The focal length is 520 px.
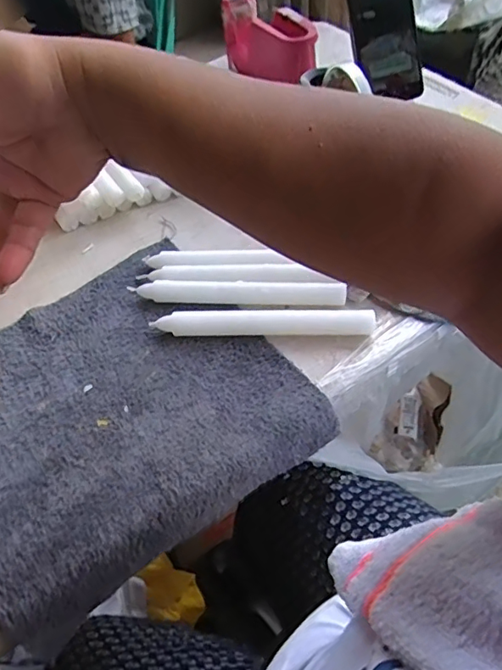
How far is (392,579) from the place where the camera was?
0.252 m

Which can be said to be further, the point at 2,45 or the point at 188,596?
the point at 188,596

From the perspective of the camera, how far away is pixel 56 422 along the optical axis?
447mm

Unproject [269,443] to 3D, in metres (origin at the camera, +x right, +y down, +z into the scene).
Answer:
(0.015, 0.090, 0.432)

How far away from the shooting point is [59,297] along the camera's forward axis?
544 mm

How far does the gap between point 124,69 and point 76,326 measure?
32.1cm

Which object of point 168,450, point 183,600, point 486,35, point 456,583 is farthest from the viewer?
point 486,35

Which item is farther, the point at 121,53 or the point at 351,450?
the point at 351,450

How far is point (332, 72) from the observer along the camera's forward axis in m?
0.548

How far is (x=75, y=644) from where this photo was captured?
1.714 ft

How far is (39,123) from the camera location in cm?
24.5

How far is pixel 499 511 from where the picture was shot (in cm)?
24.5

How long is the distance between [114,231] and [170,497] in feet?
1.109

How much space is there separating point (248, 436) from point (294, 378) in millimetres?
67

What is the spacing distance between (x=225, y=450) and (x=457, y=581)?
0.230 metres

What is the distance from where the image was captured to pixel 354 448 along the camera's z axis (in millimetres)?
584

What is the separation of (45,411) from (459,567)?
1.163 ft

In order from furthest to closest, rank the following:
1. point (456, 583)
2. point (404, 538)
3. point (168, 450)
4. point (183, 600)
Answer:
point (183, 600), point (168, 450), point (404, 538), point (456, 583)

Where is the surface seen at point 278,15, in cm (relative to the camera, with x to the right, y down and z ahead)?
(3.7, -43.0, 70.4)

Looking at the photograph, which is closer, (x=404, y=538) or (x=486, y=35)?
(x=404, y=538)

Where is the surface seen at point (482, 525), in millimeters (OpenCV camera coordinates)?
(109, 89, 245)

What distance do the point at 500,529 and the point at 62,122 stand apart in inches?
10.80

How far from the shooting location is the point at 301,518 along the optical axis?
0.551 m
